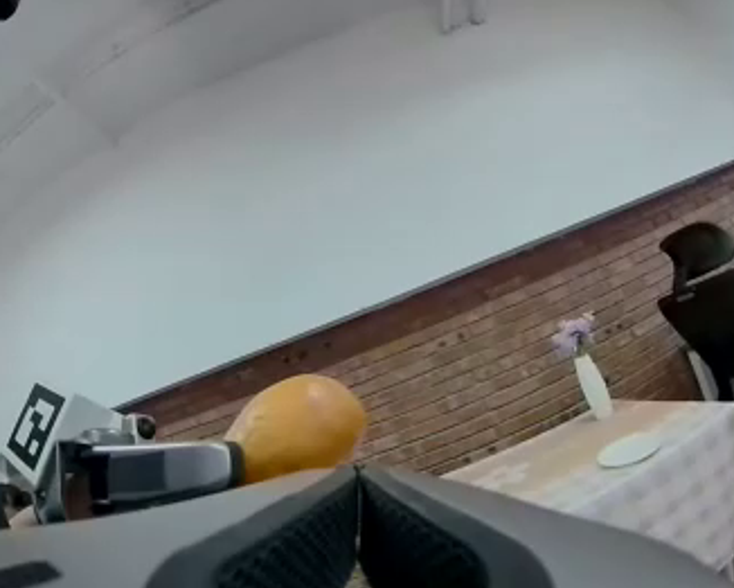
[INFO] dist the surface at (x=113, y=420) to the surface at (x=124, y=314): 1.6 metres
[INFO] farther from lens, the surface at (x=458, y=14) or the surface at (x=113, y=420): the surface at (x=458, y=14)
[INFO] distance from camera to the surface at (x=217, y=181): 1.6 metres
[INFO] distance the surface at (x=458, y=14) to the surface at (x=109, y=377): 2.7 metres
